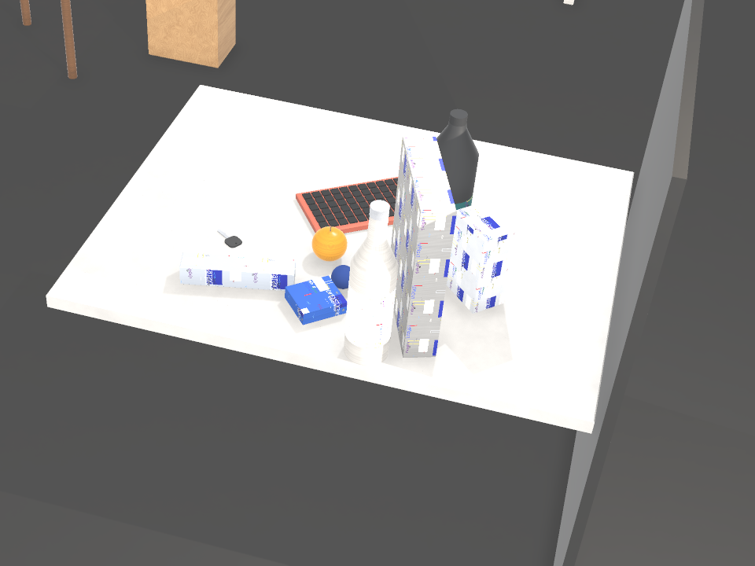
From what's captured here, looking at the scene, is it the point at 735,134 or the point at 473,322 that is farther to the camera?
the point at 735,134

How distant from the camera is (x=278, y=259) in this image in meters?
2.144

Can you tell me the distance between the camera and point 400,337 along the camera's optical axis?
204.9 cm

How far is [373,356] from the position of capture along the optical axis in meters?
1.998

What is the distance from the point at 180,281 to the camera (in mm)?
2129

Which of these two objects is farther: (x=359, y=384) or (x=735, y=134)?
(x=735, y=134)

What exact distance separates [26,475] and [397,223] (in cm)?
106.0

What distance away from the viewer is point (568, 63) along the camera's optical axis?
4.105m

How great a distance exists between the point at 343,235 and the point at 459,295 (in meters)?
0.237

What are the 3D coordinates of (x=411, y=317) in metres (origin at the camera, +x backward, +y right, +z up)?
(-1.974, 0.056, -0.057)

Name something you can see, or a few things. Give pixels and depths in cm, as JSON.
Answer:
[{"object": "bottle", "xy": [371, 293], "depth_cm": 190.9}]

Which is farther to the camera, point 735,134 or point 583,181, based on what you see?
point 735,134

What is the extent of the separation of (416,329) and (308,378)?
2.977ft

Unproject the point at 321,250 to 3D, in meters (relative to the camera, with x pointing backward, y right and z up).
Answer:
(-2.177, -0.101, 0.058)

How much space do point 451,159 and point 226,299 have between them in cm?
45.9

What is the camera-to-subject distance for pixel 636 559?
8.283ft

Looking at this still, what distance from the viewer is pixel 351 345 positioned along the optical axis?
1.994 m

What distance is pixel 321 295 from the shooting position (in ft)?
6.881
